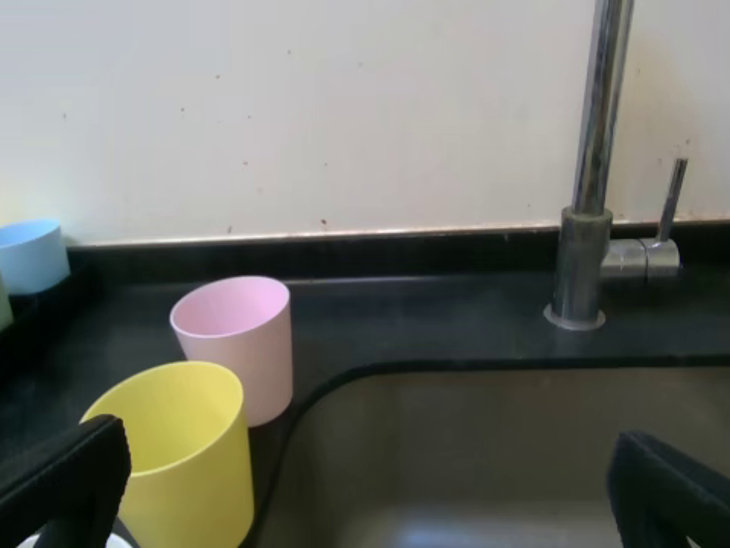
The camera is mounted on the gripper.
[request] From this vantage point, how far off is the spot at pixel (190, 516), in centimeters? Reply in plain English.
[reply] Along the camera's viewing axis, the spot at pixel (190, 516) is 21 centimeters out.
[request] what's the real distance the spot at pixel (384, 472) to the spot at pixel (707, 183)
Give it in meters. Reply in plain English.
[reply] The actual distance between the spot at pixel (384, 472) and the spot at pixel (707, 183) is close to 0.38 meters.
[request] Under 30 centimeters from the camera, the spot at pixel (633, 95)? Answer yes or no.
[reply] no
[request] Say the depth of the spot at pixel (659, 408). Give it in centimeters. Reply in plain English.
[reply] The distance between the lens and the spot at pixel (659, 408) is 35 centimeters.
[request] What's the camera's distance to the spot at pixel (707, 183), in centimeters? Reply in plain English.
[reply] In camera coordinates, the spot at pixel (707, 183) has a depth of 44 centimeters.
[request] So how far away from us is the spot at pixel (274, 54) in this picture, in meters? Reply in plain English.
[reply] Looking through the camera, the spot at pixel (274, 54) is about 0.43 meters away.
